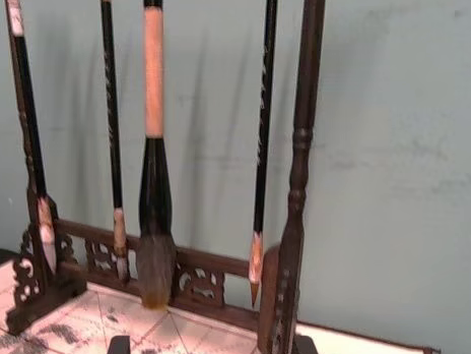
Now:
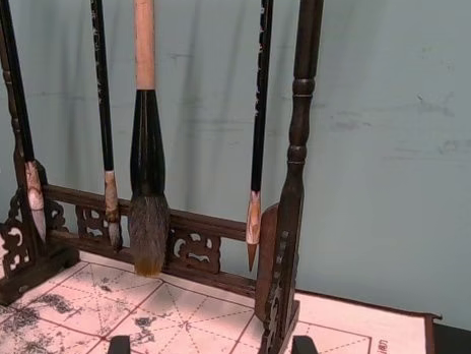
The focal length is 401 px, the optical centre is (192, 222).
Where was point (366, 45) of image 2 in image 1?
[363, 91]
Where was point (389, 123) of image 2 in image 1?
[385, 164]
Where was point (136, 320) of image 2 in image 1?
[142, 352]
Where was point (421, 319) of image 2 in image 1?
[421, 353]
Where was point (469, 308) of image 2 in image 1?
[468, 343]
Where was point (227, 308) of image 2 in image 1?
[231, 340]
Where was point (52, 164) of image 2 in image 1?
[62, 195]
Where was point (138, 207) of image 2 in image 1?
[146, 245]
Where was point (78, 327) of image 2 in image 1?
out of view
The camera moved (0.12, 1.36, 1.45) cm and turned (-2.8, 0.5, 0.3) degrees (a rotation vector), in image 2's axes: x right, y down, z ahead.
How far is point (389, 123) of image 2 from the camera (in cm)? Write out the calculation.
In image 1: (385, 164)
Lens distortion: small
Without the rotation = (385, 164) rotated by (2.8, -0.5, -0.3) degrees = (382, 143)
Disparity in y = 143 − 123 = 20 px
Pixels from centre = 143 − 222 = -79 px
Depth = (focal length × move down − pixels from centre × move ahead) / disparity = (401 × 1.36 − (-79) × 1.45) / 20 = (545.36 − (-114.55)) / 20 = 659.91 / 20 = 33.0 cm
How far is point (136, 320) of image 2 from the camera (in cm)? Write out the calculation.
In image 1: (142, 352)
Lens distortion: small
Without the rotation = (142, 352) rotated by (2.8, -0.5, -0.3) degrees = (140, 331)
Disparity in y = 331 − 320 = 11 px
Pixels from centre = 331 − 222 = 109 px
Depth = (focal length × move down − pixels from centre × move ahead) / disparity = (401 × 1.36 − 109 × 1.45) / 11 = (545.36 − 158.05) / 11 = 387.31 / 11 = 35.2 cm
